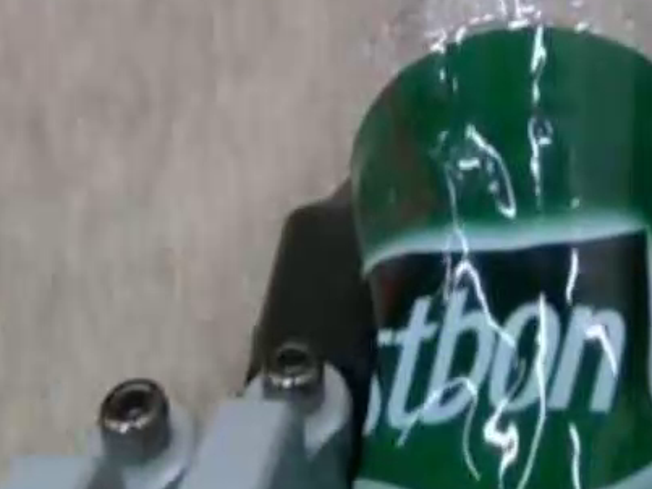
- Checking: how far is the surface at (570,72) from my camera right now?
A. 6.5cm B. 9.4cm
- B
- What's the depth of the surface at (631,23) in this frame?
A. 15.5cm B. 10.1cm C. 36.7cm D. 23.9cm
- B
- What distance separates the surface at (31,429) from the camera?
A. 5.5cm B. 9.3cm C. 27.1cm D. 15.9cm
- D
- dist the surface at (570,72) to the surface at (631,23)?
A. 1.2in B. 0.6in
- B
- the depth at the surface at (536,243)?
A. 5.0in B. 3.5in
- B
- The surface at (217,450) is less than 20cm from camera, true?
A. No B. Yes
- B
